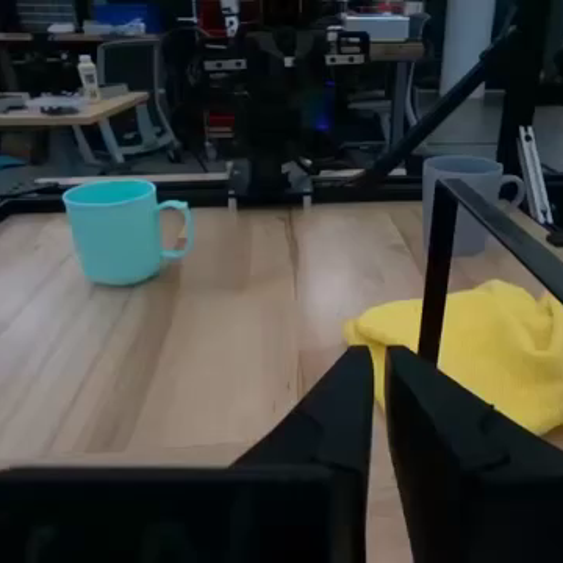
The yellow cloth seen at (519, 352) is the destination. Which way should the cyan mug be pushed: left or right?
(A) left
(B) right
(B)
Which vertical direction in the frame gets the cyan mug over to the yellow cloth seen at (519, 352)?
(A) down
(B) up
(A)
